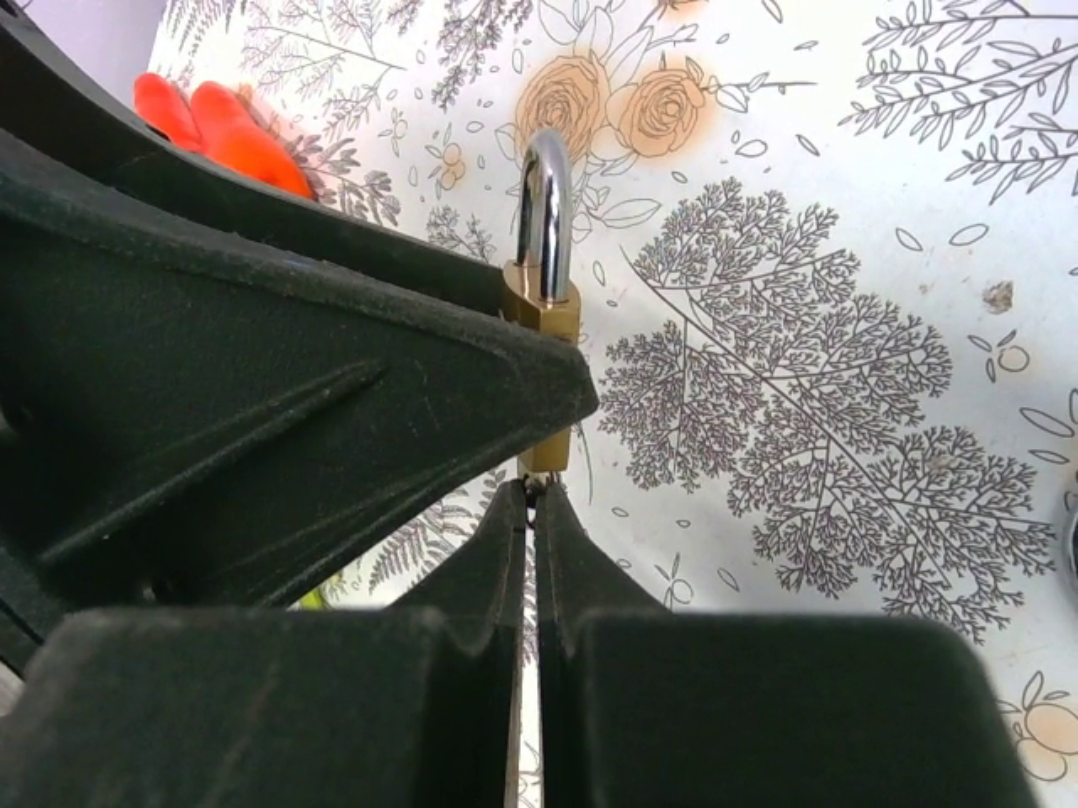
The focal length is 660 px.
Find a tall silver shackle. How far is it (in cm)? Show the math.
Pixel: (544, 243)
Opposite edges: (542, 298), (548, 128)
Size in the image = sqrt((548 - 542)^2 + (298 - 128)^2) = 170 px
Actual size: about 2.9 cm
Distance from the camera = focal length * actual size / size in the image = 660 * 2.9 / 170 = 11.3 cm
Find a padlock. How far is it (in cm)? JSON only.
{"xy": [541, 302], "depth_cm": 11.1}
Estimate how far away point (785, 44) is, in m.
0.175
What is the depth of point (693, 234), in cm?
19.1
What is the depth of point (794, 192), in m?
0.173
